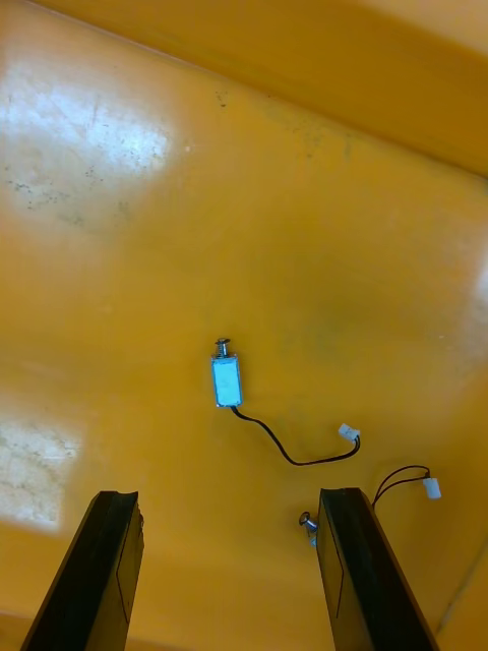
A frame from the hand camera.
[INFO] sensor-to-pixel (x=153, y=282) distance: 16.4 cm
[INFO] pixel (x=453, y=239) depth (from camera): 16.6 cm
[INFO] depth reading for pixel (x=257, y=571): 20.0 cm
